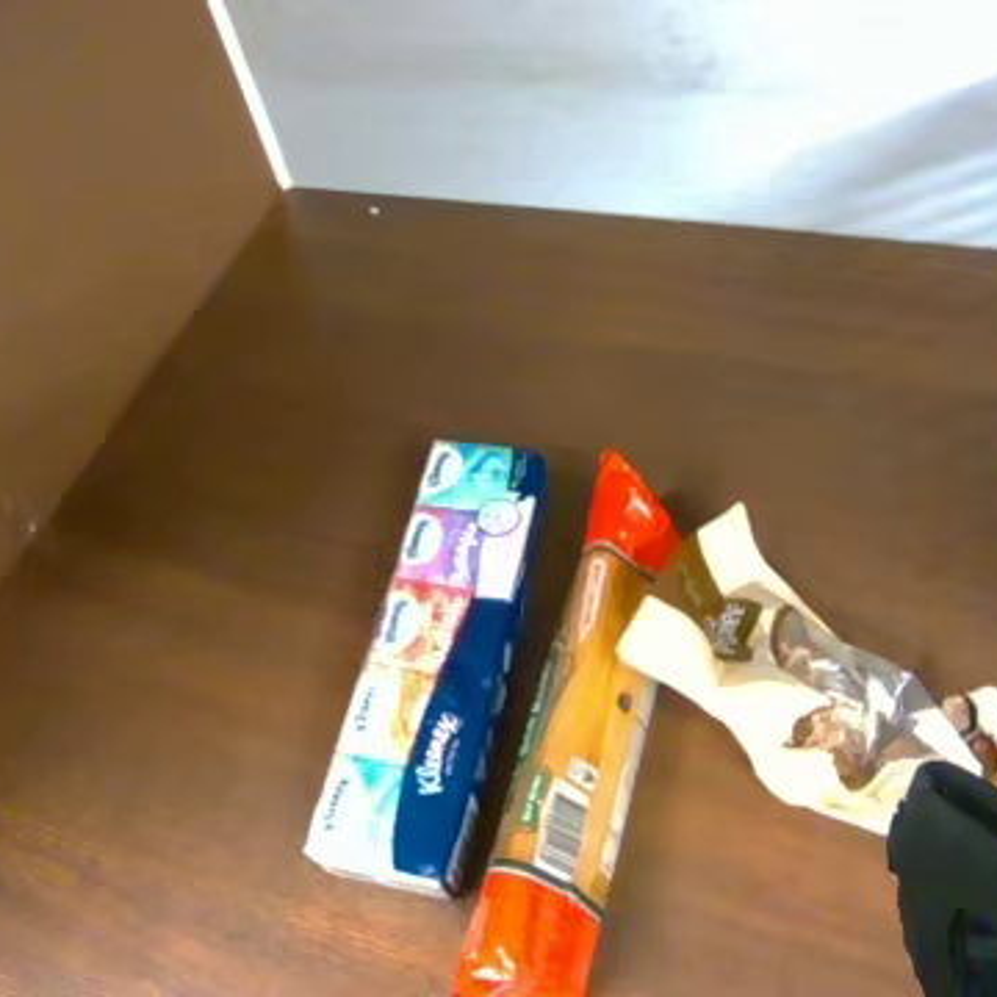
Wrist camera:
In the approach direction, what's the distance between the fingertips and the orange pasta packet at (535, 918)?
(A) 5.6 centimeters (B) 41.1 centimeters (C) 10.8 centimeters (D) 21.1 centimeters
(D) 21.1 centimeters

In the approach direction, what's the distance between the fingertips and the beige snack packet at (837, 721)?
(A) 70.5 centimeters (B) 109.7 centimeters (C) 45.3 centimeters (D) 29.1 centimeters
(D) 29.1 centimeters

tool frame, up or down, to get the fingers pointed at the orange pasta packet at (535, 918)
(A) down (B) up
(A) down

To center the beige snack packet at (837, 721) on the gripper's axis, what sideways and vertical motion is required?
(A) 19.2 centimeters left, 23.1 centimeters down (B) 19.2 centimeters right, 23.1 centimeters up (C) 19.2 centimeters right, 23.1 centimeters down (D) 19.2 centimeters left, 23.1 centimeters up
(C) 19.2 centimeters right, 23.1 centimeters down

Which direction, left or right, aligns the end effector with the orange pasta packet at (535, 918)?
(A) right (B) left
(A) right

